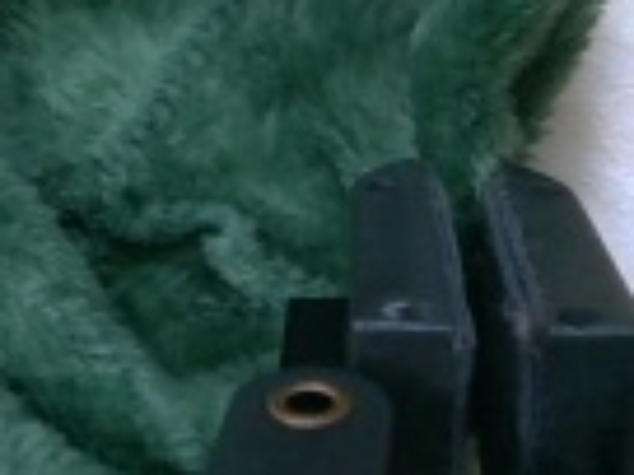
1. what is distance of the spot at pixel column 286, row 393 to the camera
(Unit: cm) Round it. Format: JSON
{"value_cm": 7}
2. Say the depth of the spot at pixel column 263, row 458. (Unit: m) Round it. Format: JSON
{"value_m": 0.06}
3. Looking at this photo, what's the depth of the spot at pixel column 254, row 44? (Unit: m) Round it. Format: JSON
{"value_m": 0.13}
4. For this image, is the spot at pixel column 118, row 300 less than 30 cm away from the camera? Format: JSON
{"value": true}
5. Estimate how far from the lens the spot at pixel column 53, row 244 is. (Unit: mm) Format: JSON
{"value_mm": 119}
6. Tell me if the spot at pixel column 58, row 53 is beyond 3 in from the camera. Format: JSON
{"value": true}
